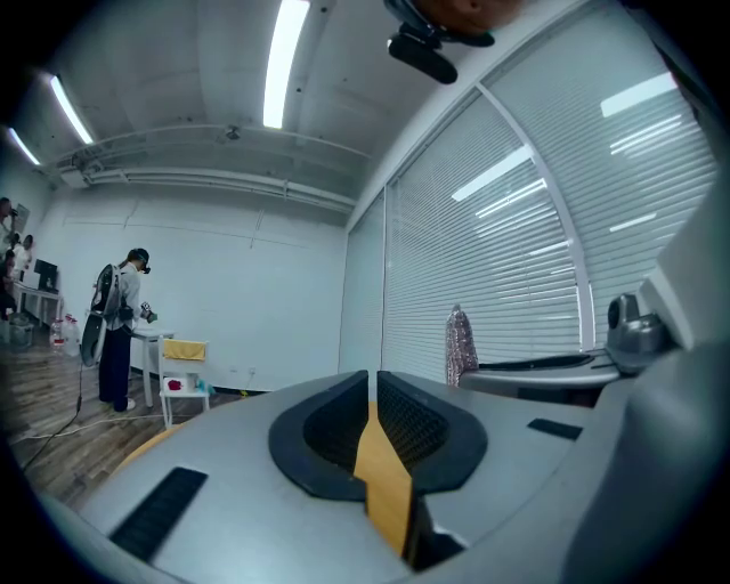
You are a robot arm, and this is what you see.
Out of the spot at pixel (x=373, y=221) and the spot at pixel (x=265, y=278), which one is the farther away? the spot at pixel (x=265, y=278)
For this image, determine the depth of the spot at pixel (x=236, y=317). around 174 centimeters
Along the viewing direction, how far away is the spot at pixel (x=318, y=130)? around 172 centimeters
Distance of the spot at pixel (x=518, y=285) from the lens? around 43 centimeters
